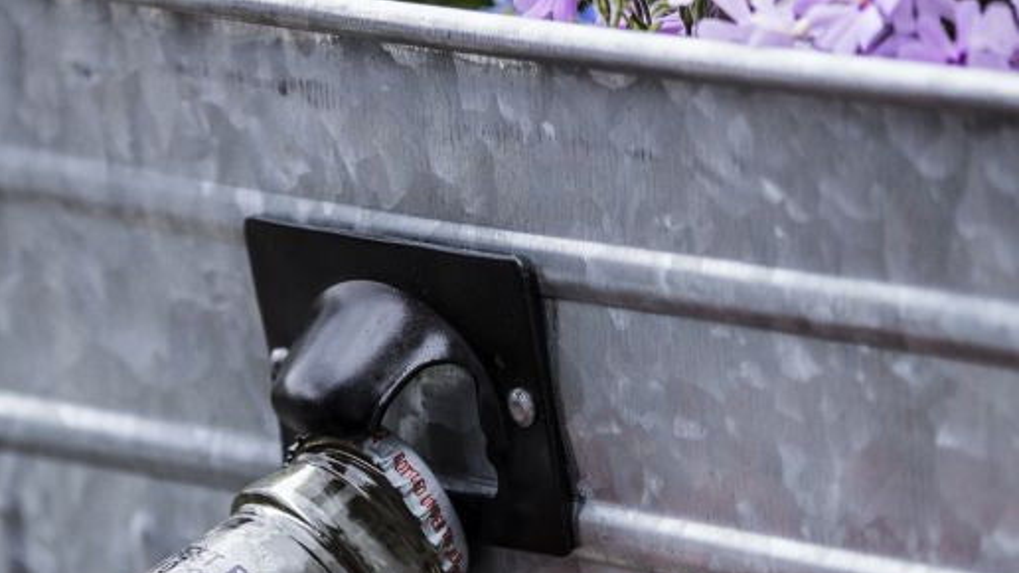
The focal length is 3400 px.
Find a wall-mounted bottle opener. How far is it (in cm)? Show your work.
Pixel: (411, 332)
Opposite edges: (249, 222), (569, 483)
Size in pixels = √((569 - 249)² + (483 - 222)²) = 413 px
Real size ≈ 7.4 cm
Distance = focal length · real size / size in pixels = 3400 · 7.4 / 413 = 60.9 cm
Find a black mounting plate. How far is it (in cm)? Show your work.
Pixel: (478, 321)
Opposite edges: (261, 218), (573, 546)
Size in pixels = √((573 - 261)² + (546 - 218)²) = 453 px
Real size ≈ 8.2 cm
Distance = focal length · real size / size in pixels = 3400 · 8.2 / 453 = 61.5 cm
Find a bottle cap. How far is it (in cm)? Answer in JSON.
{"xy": [423, 504], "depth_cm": 61.3}
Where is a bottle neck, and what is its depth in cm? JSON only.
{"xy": [354, 536], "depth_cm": 60.6}
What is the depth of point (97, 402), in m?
0.681
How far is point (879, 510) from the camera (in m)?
0.578
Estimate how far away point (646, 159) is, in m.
0.580
